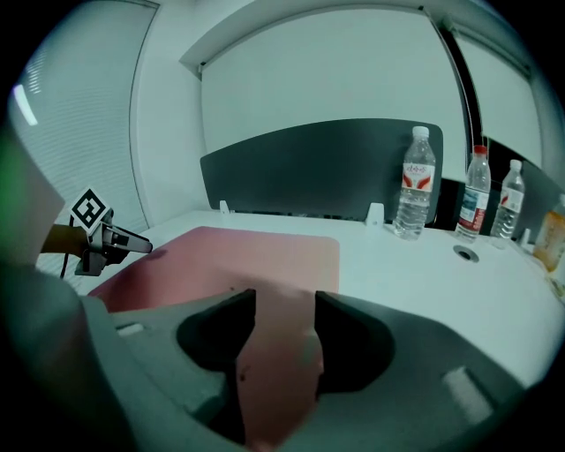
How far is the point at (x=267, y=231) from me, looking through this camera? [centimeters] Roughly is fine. 33 centimetres
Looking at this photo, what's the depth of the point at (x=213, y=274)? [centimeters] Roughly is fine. 20 centimetres
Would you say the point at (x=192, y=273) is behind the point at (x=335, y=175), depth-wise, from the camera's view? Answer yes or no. no
